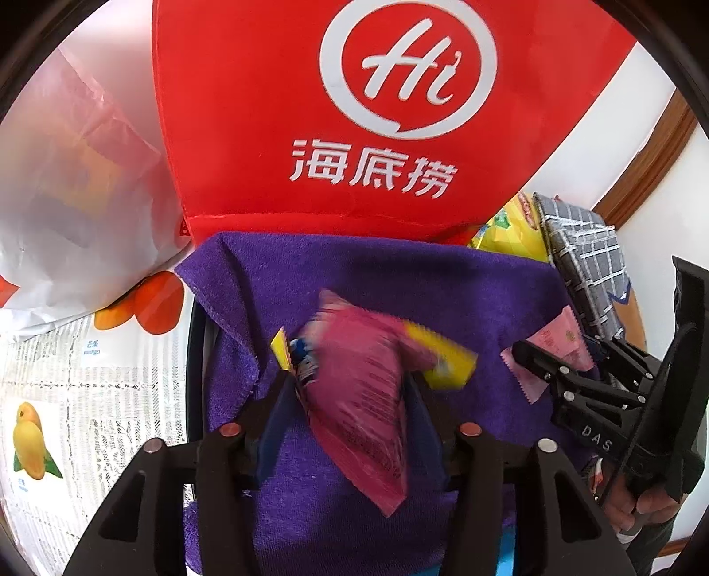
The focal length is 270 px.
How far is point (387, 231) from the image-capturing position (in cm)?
18.4

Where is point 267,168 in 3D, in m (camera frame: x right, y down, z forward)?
(-0.043, -0.073, 0.125)

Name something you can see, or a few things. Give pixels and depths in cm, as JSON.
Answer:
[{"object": "purple towel", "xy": [399, 284], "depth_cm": 20.5}, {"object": "yellow packet", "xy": [443, 363], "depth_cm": 11.9}, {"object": "magenta packet", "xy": [364, 399], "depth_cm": 10.2}]

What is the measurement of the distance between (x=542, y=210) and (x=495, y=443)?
320mm

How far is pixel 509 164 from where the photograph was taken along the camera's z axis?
0.134 m

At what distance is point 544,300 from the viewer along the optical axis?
0.230 metres

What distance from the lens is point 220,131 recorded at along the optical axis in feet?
0.320

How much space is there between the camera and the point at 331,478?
137 mm

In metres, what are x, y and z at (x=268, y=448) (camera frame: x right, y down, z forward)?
(-0.024, 0.042, 0.071)

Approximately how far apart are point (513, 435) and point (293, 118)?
258 millimetres

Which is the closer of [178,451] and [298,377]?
[178,451]

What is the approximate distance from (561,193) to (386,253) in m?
0.407

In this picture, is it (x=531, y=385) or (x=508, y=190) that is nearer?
(x=508, y=190)

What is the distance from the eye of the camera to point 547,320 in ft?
0.744

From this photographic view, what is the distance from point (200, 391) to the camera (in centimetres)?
12.1

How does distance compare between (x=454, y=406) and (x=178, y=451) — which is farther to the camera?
(x=454, y=406)

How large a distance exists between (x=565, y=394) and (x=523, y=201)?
25.4cm

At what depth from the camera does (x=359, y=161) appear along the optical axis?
0.131 metres
